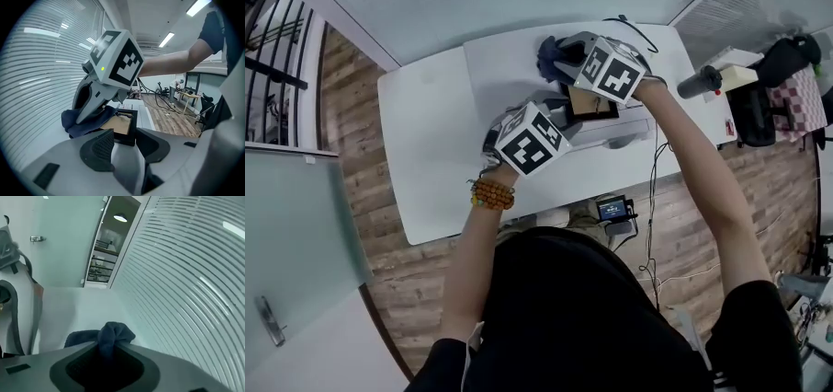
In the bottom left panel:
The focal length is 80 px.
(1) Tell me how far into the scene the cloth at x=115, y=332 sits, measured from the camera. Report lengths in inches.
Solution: 4.0 inches, roughly.
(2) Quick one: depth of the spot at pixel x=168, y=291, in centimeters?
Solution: Roughly 31.4 centimeters from the viewpoint.
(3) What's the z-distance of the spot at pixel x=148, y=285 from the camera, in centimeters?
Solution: It's 38.3 centimeters away.
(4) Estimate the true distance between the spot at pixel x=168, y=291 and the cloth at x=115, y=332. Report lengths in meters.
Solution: approx 0.293 meters
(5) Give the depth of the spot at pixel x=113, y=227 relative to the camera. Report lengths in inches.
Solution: The spot at pixel x=113, y=227 sits about 91.0 inches away.
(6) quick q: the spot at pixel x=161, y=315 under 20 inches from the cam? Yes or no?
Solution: Yes.
